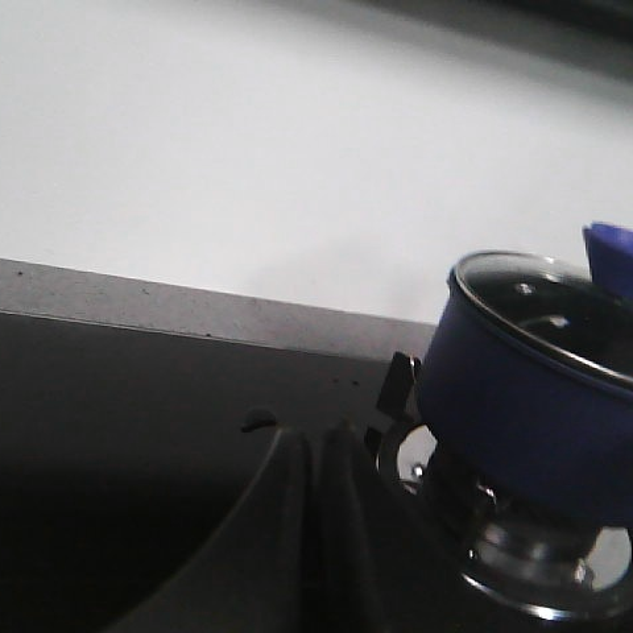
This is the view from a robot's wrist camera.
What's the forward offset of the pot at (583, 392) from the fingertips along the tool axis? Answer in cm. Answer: Approximately 16.5cm.
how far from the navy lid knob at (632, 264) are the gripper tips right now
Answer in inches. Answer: I'd put it at 10.4in.
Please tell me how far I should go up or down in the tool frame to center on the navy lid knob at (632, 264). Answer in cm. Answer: Shift 3.0cm down.
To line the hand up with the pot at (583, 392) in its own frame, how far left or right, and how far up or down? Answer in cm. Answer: It's 12.4cm to the right and 7.7cm down.
